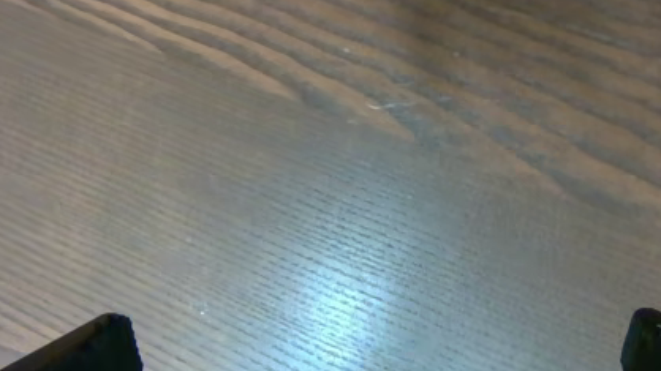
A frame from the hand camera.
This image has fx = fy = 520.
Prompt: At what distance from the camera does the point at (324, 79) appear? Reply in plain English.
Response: That's 0.246 meters.

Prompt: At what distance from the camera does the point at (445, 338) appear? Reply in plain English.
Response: That's 0.250 meters.

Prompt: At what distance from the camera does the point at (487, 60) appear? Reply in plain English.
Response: That's 0.227 meters.

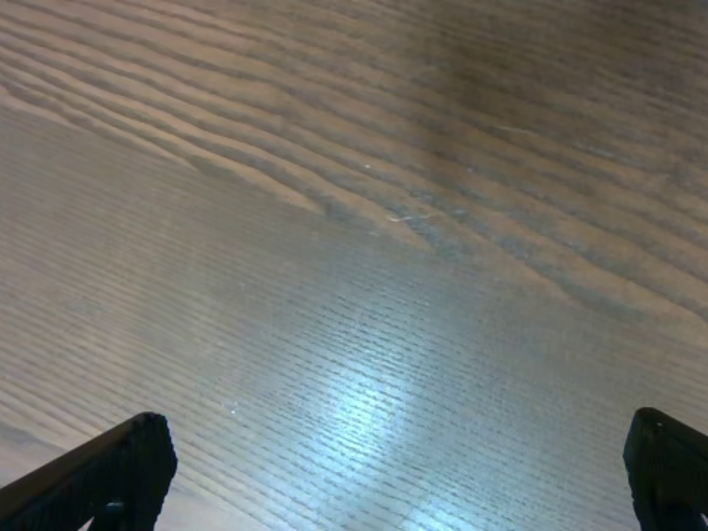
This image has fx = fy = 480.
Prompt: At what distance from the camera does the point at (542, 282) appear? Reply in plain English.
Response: That's 0.229 meters.

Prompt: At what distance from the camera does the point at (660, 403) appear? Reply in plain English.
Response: That's 0.221 meters.

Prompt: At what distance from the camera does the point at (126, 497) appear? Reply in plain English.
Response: That's 0.084 meters.

